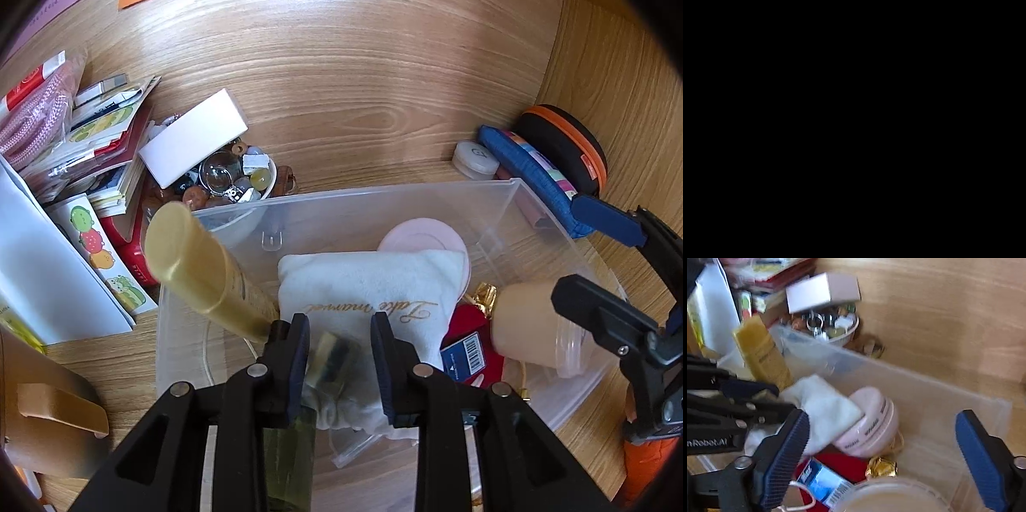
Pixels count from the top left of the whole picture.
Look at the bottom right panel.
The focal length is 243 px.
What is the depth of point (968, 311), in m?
0.29
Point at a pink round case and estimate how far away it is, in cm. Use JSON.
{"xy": [873, 420], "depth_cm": 17.7}
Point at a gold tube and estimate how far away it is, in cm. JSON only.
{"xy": [764, 351], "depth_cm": 21.3}
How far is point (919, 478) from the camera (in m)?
0.20
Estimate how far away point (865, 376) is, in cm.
22.6
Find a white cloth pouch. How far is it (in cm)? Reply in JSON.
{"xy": [825, 405], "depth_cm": 18.1}
